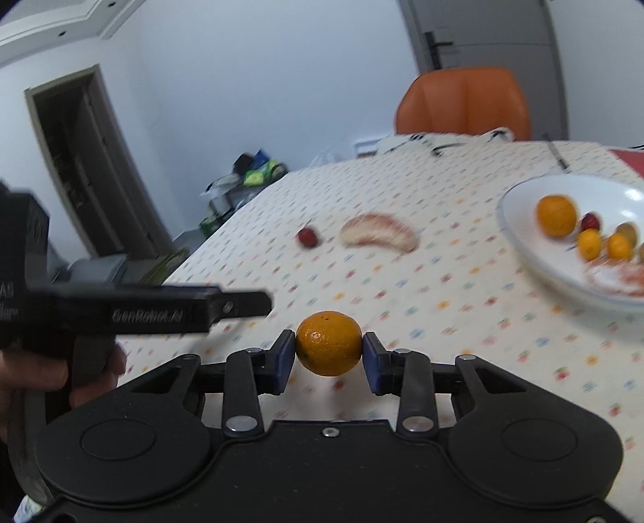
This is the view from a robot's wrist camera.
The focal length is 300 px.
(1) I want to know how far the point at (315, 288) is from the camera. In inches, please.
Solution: 11.0
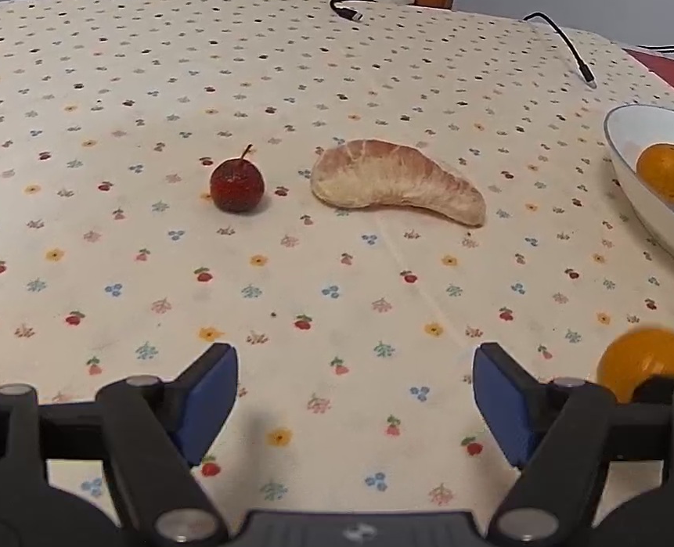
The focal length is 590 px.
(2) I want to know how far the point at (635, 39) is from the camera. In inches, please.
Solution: 44.4
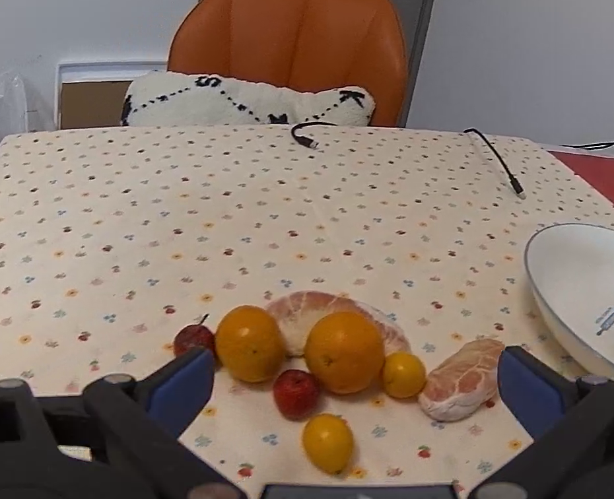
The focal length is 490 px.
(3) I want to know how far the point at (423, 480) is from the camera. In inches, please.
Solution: 8.4
